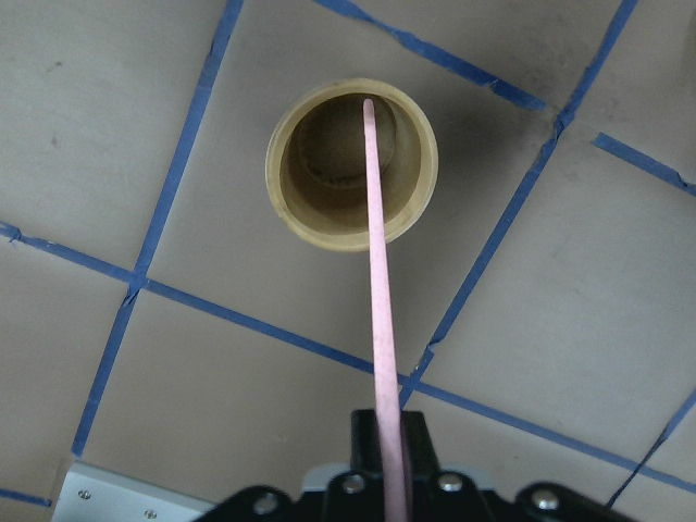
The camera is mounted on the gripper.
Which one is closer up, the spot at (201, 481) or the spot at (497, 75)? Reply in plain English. The spot at (497, 75) is in front.
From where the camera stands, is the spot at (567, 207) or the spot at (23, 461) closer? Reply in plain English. The spot at (567, 207), I think.
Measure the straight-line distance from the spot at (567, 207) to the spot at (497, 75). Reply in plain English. Around 4.4 inches, point to point.
